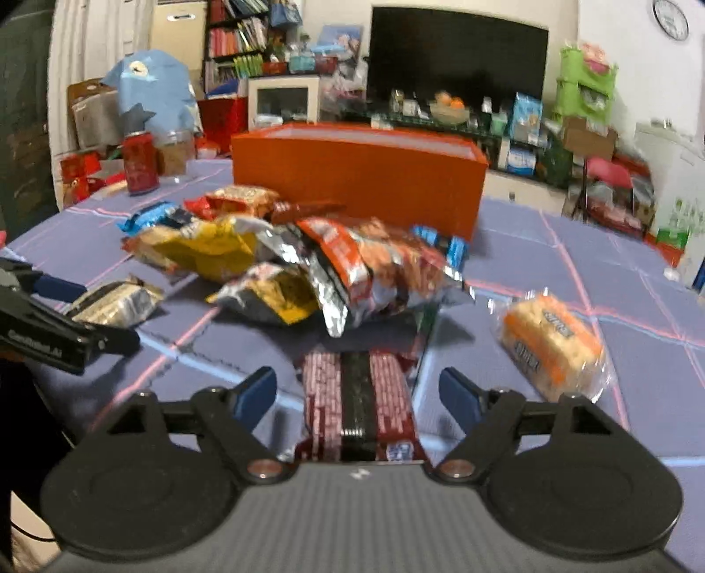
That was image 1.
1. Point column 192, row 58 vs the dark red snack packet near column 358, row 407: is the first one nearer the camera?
No
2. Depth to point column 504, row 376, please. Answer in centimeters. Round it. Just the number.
20
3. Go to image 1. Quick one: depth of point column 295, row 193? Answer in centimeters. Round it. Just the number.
35
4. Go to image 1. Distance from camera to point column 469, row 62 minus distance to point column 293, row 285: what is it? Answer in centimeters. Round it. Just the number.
118
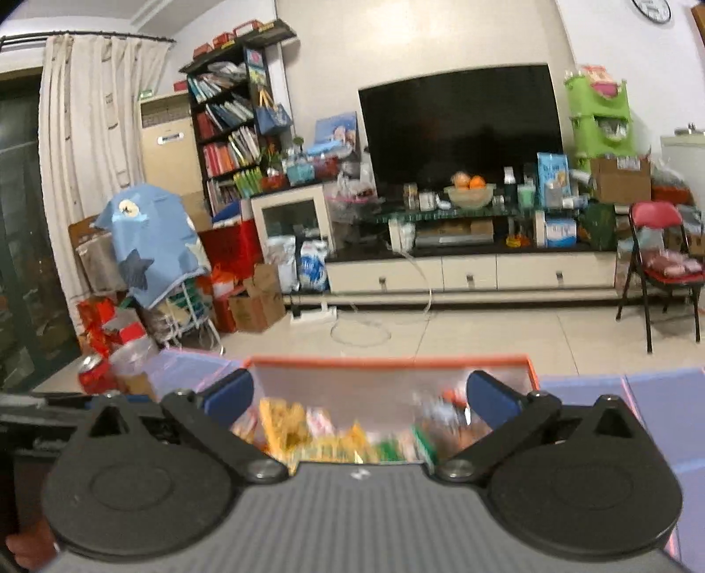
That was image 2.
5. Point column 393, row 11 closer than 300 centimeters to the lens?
Yes
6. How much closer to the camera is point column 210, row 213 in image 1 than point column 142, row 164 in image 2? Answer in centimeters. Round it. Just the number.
154
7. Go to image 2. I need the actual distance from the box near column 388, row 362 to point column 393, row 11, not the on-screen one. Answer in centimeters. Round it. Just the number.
225
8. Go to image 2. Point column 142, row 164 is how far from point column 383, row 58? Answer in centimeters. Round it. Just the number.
181
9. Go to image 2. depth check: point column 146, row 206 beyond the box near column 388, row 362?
Yes
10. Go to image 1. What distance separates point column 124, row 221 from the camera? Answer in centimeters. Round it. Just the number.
37
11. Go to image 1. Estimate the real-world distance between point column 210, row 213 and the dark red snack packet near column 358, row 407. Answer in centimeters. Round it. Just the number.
26
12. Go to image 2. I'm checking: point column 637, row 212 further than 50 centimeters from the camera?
Yes
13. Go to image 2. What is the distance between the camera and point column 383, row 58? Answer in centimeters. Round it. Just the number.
171
